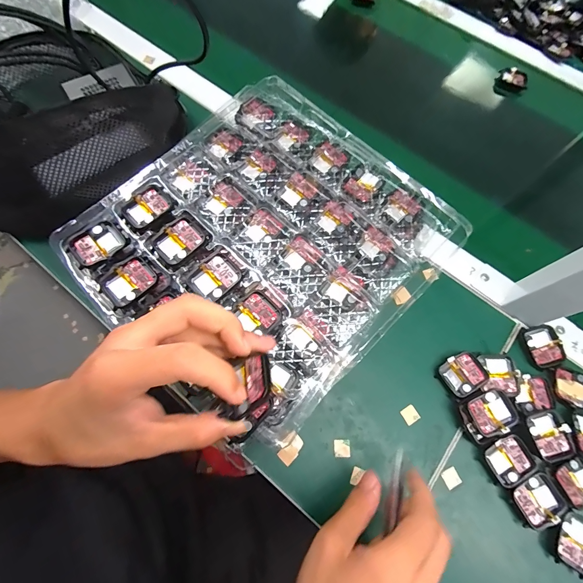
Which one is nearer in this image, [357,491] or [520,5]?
[357,491]

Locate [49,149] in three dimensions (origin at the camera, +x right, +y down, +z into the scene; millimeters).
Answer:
(-251, -147, 323)

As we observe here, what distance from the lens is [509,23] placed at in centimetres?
55.6

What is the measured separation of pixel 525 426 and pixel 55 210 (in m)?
0.543

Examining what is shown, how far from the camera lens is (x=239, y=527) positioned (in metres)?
0.432

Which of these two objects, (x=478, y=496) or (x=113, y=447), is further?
(x=478, y=496)

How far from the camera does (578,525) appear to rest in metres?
0.286

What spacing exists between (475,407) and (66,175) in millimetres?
483

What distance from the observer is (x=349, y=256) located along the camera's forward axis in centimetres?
29.0

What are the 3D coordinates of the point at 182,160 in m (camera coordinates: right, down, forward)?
(-0.113, -0.135, 0.321)

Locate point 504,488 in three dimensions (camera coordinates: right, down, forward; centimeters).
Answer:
(20.1, 18.6, 29.4)

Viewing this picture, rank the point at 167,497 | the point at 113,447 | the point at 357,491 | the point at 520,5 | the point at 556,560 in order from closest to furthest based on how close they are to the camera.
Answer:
the point at 113,447
the point at 357,491
the point at 556,560
the point at 167,497
the point at 520,5

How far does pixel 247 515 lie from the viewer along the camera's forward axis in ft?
1.485

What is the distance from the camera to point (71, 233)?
0.284 m

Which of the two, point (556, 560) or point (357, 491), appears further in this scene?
point (556, 560)

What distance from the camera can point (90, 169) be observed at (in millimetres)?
340

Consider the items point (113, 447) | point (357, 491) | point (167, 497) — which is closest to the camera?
point (113, 447)

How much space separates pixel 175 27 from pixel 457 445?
0.879 metres

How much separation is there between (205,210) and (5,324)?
113.8 centimetres

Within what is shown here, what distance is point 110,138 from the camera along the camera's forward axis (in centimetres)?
34.1

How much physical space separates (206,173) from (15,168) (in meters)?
0.202

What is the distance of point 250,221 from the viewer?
12.07 inches

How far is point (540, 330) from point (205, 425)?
0.369 m
